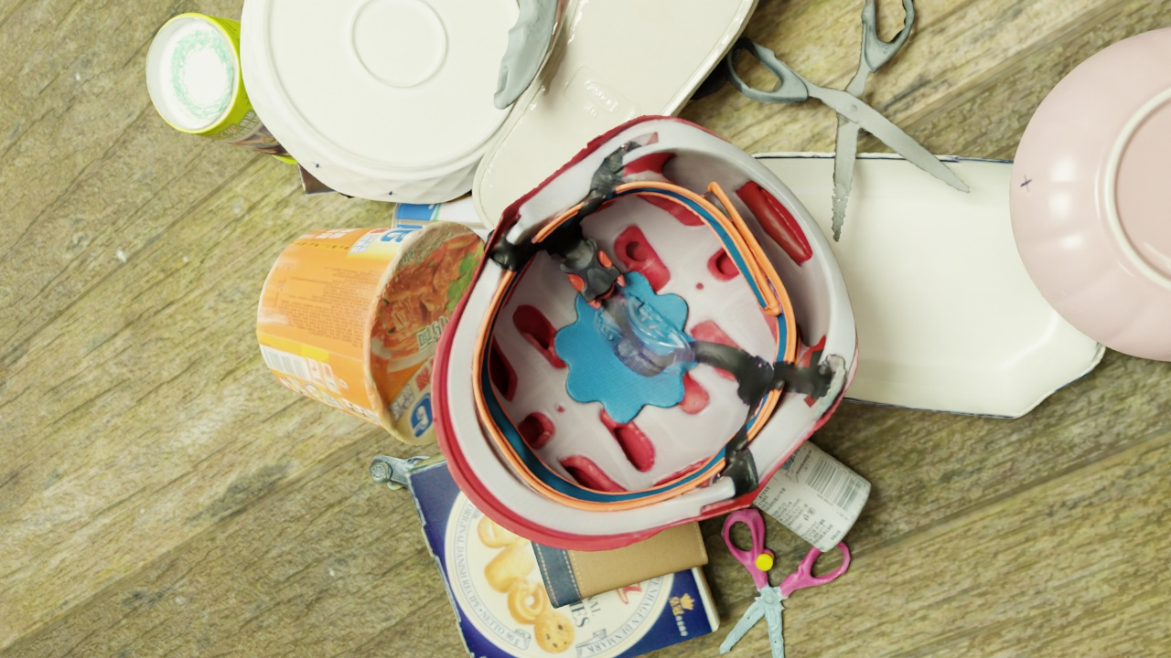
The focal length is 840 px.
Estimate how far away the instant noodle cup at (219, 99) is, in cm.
62.7
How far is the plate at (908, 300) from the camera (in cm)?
55.0
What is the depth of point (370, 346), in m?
0.526
